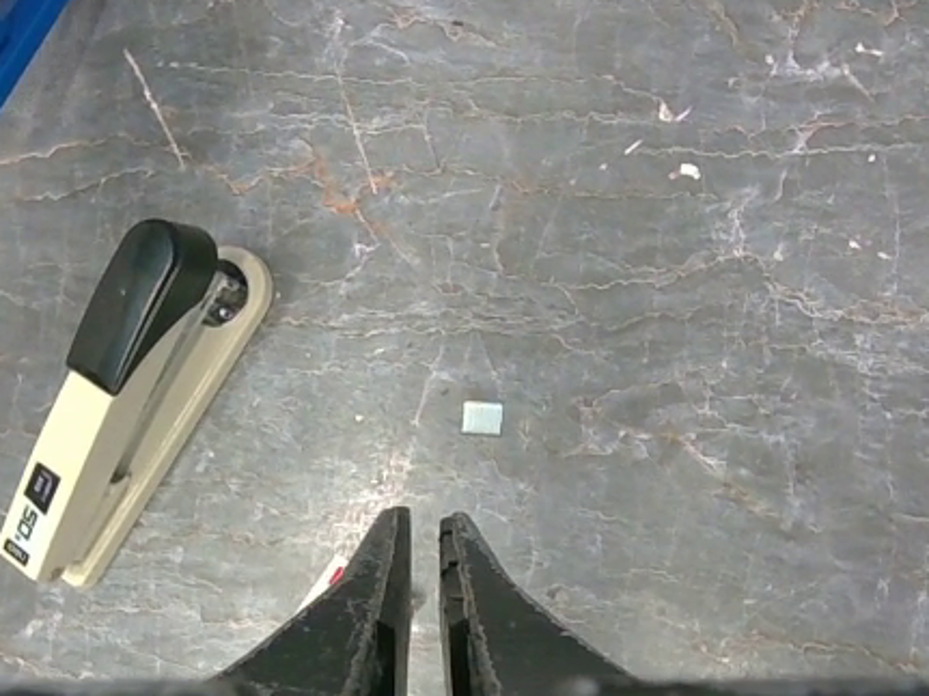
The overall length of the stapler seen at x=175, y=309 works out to 14.4 cm.
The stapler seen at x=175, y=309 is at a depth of 30.3 cm.
